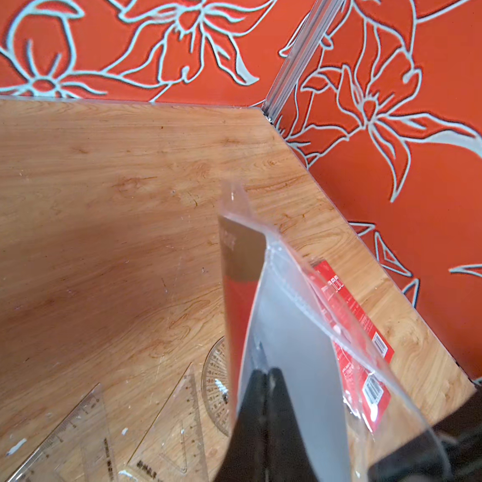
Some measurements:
[request] Determine how far the end effector tips are from the ruler located at x=73, y=455.
[reply] around 21.2 cm
